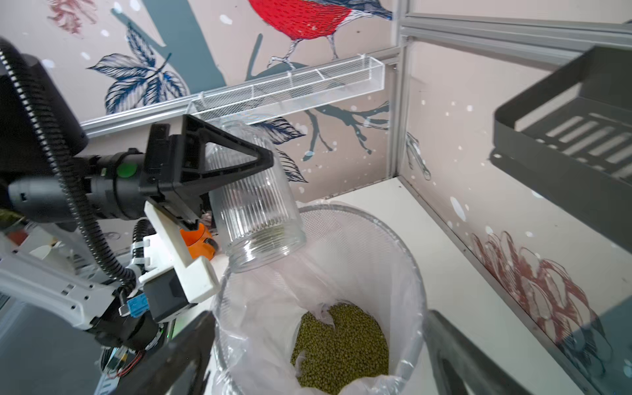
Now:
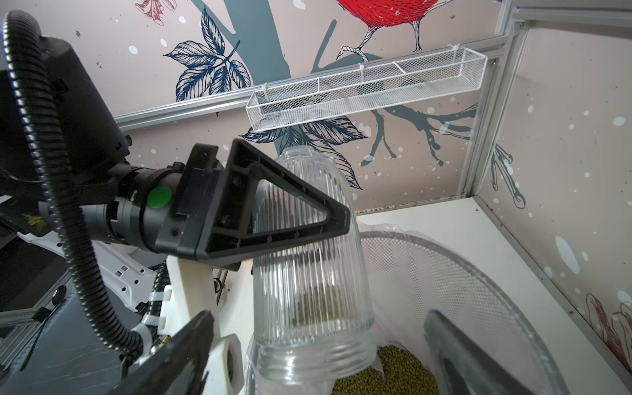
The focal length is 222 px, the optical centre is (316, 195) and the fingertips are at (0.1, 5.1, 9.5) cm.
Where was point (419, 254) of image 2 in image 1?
[341, 218]
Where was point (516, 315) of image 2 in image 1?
[397, 240]
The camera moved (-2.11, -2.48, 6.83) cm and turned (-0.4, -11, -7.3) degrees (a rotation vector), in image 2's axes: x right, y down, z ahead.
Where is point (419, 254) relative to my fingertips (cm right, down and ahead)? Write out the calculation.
In image 1: (341, 218)
Lens distortion: small
Corrected for the turn = (341, 218) rotated by (0.4, 11, 7.3) degrees = (382, 223)
Disparity in x = 382 − 419 = -37 px
Pixels from centre = 382 − 316 = 66 px
Depth = (focal length × move right − pixels from centre × move ahead) ÷ disparity = (222 × (-2.11) − 66 × 6.83) ÷ (-37) = (-468.42 − 450.78) ÷ (-37) = -919.2 ÷ (-37) = 24.8 cm
Right of the camera ≈ 11.4 cm
Down from the camera ≈ 6.2 cm
From the fingertips = (right, down, depth) − fingertips = (11.4, 6.2, 24.8) − (0.1, 5.1, 9.5) = (11.3, 1.1, 15.3) cm
Between the fingers? no
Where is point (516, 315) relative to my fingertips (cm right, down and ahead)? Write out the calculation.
In image 1: (397, 240)
Lens distortion: small
Corrected for the turn = (397, 240) rotated by (0.4, 11, 7.3) degrees = (442, 256)
Disparity in x = 442 − 516 = -74 px
Pixels from centre = 442 − 316 = 126 px
Depth = (focal length × move right − pixels from centre × move ahead) ÷ disparity = (222 × (-2.11) − 126 × 6.83) ÷ (-74) = (-468.42 − 860.58) ÷ (-74) = -1329 ÷ (-74) = 18.0 cm
Right of the camera ≈ 16.3 cm
Down from the camera ≈ 9.2 cm
From the fingertips = (right, down, depth) − fingertips = (16.3, 9.2, 18.0) − (0.1, 5.1, 9.5) = (16.2, 4.1, 8.5) cm
Between the fingers? no
